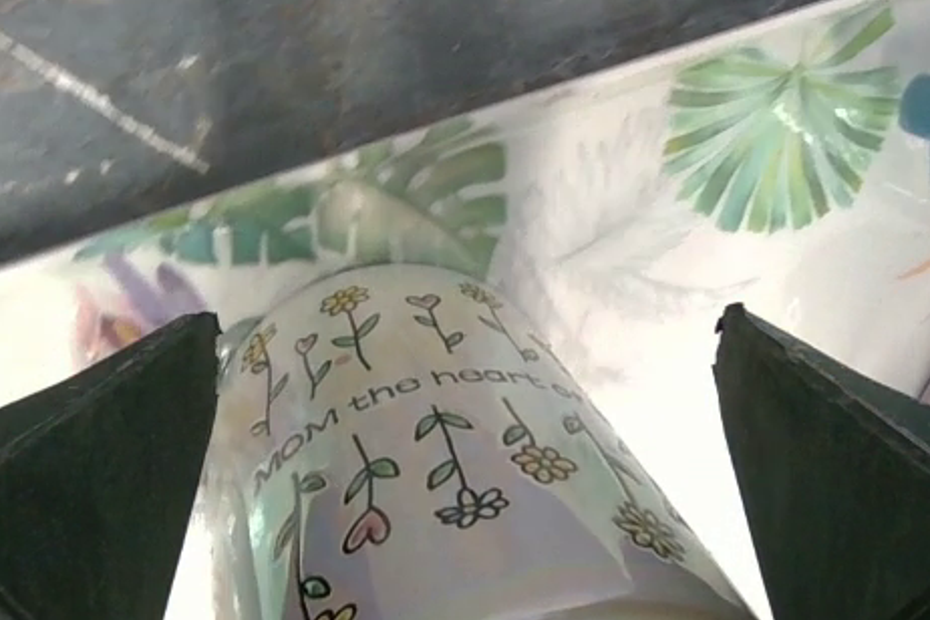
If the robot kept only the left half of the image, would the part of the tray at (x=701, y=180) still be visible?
no
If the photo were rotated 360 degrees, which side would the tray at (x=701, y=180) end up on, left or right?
right
